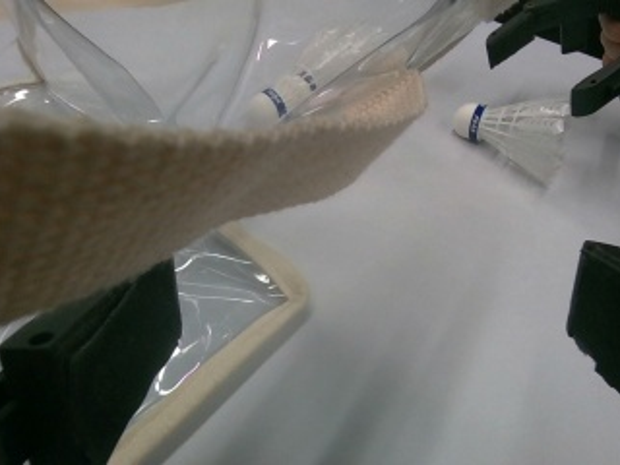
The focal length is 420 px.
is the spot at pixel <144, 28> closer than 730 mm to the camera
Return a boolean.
True
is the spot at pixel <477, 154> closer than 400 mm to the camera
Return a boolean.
True
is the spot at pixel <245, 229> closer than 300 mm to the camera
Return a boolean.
True
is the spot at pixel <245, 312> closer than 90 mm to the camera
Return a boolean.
False
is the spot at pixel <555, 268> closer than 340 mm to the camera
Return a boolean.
True
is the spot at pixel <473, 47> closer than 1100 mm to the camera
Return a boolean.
True
